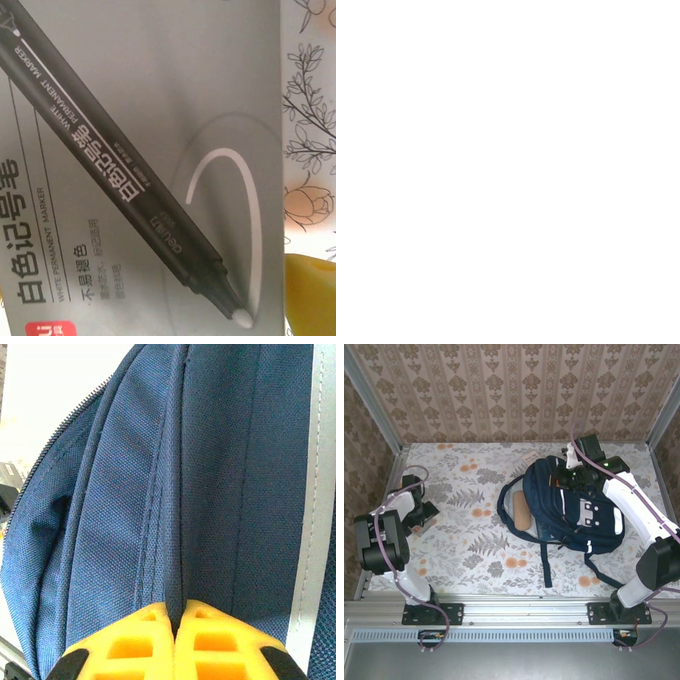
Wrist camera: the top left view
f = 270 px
> how much do we translate the arm in the plane normal to the approach direction to target the grey marker box at (x=117, y=175)
0.6 centimetres to the left, 3.9 centimetres up
